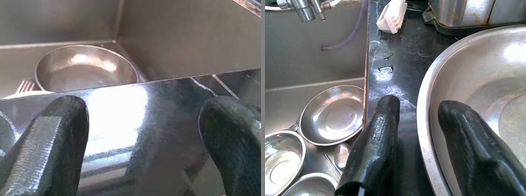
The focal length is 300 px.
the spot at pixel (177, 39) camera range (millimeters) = 469
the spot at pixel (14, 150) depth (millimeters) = 67
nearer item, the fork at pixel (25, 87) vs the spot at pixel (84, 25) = fork at pixel (25, 87)
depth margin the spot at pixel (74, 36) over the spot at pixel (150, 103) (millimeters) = 439
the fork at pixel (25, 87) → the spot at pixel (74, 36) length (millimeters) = 171
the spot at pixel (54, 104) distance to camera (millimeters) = 89
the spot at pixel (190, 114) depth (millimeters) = 167
